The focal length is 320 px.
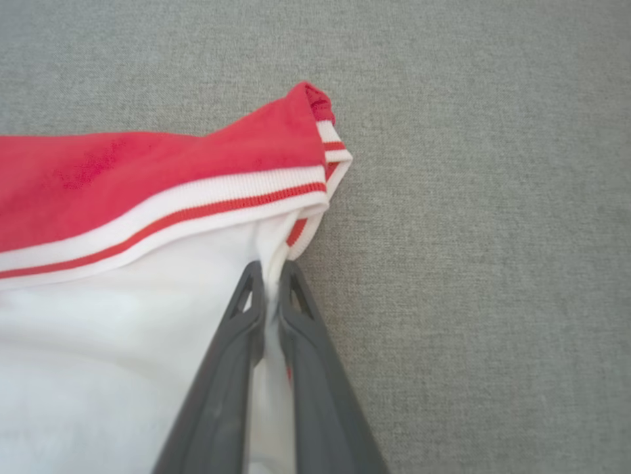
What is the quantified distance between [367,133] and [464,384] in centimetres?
11.0

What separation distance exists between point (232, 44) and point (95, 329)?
15.0cm

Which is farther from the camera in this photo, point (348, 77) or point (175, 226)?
point (348, 77)

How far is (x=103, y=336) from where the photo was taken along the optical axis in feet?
0.346

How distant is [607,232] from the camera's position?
15.2 cm

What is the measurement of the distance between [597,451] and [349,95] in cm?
17.6

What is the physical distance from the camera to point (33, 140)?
12.4cm

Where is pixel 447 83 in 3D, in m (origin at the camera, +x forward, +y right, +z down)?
(0.169, 0.066, -0.077)

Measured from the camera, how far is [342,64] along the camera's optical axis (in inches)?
6.51

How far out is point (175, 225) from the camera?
107 millimetres

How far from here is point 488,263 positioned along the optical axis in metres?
0.138

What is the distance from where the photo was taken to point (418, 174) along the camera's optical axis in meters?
0.148

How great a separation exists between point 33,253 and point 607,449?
0.735 feet

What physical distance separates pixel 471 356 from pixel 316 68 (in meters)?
0.146

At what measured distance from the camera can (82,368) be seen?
10.3 cm

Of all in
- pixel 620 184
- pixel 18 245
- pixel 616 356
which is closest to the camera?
pixel 18 245

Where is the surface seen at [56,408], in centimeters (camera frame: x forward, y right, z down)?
(9.9, -8.7, 5.8)

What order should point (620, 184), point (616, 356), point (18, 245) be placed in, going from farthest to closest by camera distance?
point (620, 184)
point (616, 356)
point (18, 245)

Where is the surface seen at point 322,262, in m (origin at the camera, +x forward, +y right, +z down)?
(0.129, 0.002, 0.010)

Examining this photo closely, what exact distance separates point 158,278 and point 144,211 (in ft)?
0.080

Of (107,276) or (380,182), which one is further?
(380,182)

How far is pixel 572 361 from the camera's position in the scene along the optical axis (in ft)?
0.432
